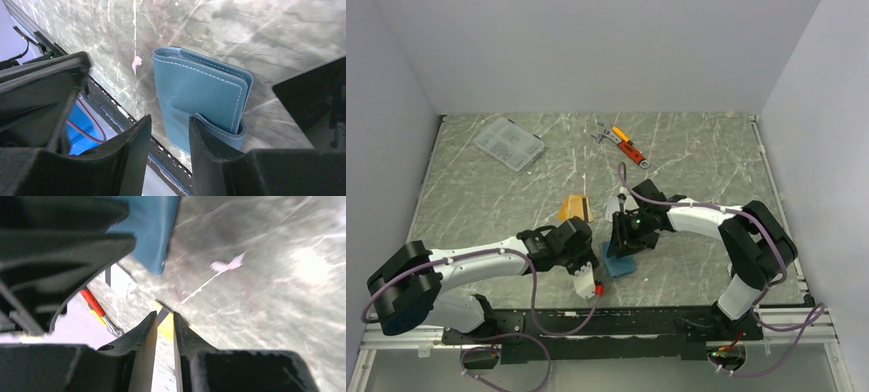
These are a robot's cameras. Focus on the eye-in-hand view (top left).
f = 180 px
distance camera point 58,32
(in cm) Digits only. 32.4
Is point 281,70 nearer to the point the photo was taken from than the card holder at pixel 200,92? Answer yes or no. Yes.
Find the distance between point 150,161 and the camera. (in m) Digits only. 0.340
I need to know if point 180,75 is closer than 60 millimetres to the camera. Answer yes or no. No.
